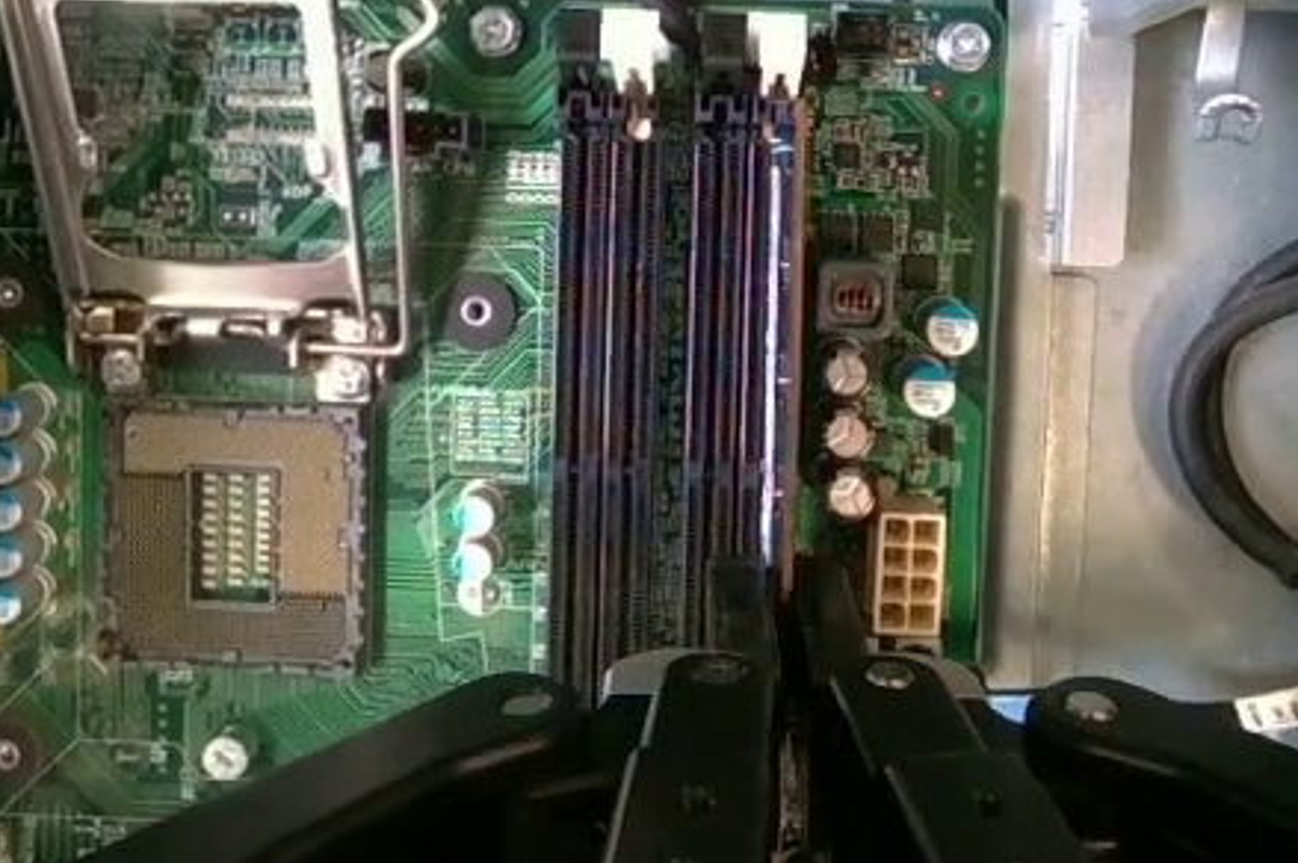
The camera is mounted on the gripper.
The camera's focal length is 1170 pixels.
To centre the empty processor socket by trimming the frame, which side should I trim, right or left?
right

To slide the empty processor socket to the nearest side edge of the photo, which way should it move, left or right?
left

